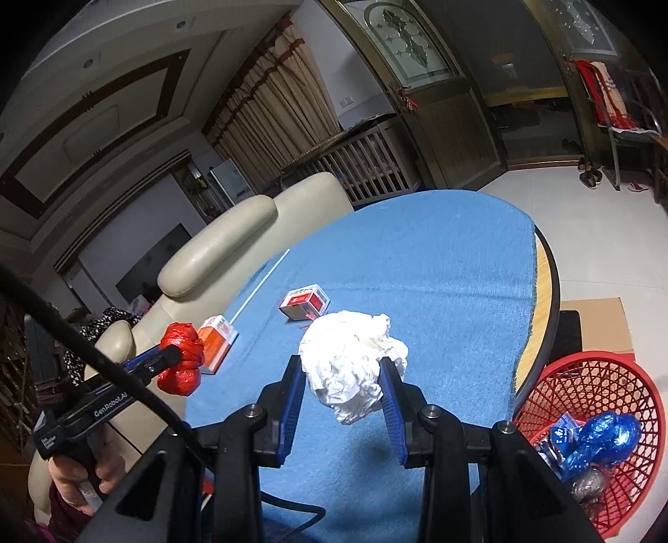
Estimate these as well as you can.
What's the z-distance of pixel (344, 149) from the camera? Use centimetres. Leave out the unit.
210

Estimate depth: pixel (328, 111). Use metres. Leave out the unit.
2.46

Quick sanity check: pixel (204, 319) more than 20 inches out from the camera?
yes

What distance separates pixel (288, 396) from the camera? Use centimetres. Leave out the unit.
9

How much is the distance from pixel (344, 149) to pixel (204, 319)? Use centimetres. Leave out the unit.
200

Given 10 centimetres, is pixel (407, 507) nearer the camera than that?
no

